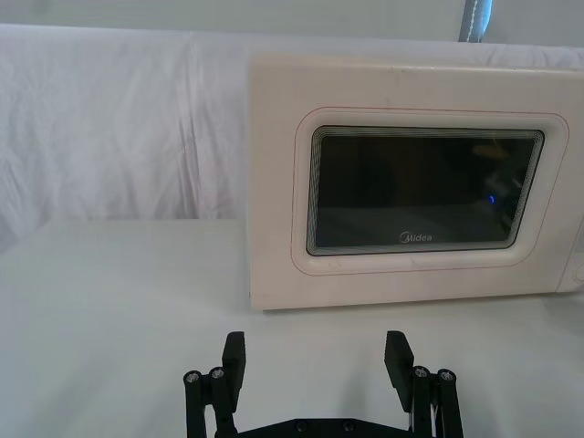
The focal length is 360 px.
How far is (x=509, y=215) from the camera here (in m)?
0.377

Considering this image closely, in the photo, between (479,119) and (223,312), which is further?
(223,312)

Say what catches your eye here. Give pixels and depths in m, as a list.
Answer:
- door [420,187]: 0.346 m

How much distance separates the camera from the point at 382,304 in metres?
0.400

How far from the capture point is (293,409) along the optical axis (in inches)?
10.85

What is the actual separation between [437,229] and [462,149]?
0.273 ft

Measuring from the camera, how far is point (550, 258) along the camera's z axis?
1.296 ft

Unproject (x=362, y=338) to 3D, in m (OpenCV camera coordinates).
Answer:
(0.066, 0.116, 0.349)

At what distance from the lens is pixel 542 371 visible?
0.316 m

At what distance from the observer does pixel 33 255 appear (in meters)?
0.483

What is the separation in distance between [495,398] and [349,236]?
179 millimetres

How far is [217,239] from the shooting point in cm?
55.4

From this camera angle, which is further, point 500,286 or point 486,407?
point 500,286

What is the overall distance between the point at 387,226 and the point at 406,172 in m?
0.057

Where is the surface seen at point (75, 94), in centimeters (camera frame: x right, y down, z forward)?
(-36.4, -20.8, 59.5)

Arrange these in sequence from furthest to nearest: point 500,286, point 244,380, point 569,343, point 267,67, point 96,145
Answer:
point 96,145
point 500,286
point 569,343
point 244,380
point 267,67

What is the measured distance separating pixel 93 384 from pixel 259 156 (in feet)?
0.758

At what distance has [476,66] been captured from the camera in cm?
30.8
